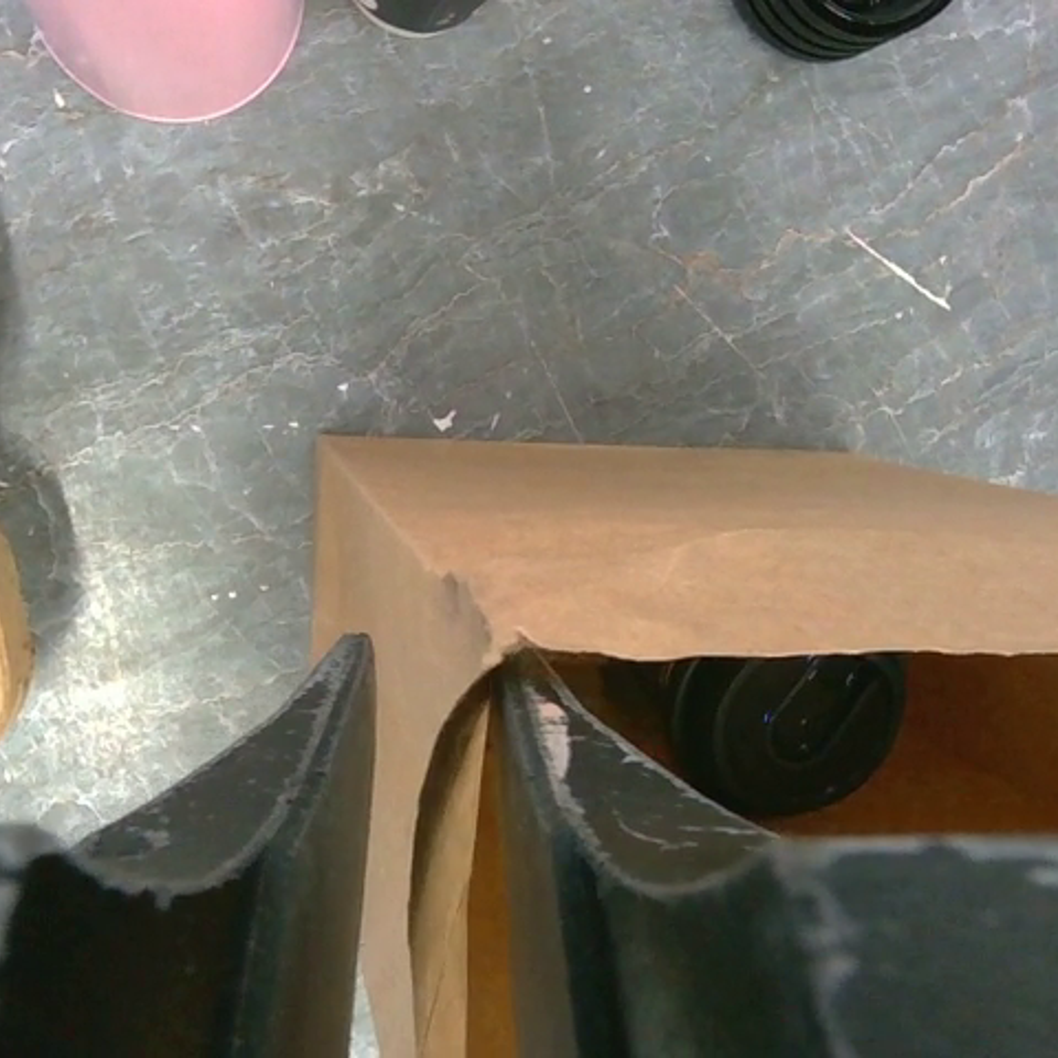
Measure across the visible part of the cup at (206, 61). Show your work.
Physical span ≈ 8.5 cm
Opposite edges: (60, 61), (285, 61)
Apparent span = 285 − 60 = 225 px
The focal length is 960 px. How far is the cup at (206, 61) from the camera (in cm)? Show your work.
Distance = focal length × physical span ÷ apparent span = 960 × 8.5 ÷ 225 = 36.3 cm
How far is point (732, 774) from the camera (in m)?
0.326
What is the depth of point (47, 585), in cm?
39.5
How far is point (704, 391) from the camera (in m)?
0.441
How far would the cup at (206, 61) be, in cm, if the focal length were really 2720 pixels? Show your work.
Distance = focal length × physical span ÷ apparent span = 2720 × 8.5 ÷ 225 = 102.8 cm
